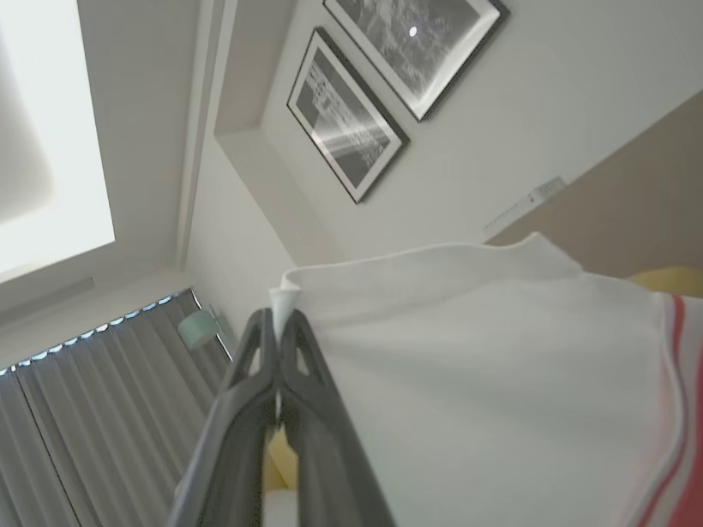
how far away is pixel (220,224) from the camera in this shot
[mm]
About 2463 mm
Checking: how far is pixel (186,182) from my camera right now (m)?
About 2.534 m
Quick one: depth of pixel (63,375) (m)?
About 2.818 m
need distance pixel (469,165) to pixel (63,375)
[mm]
About 3127 mm
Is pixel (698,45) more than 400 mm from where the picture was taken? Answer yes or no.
Yes
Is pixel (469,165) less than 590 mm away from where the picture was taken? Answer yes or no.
No
